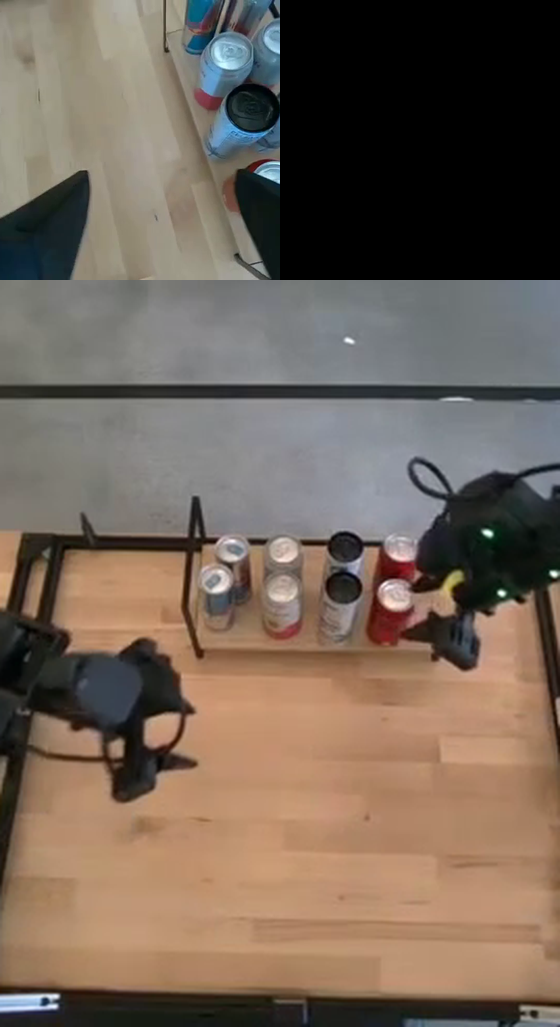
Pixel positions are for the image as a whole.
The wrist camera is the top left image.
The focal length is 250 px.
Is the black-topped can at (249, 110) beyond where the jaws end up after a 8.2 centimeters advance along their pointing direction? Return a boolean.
true
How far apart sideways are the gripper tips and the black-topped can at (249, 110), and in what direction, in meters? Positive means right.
+0.10
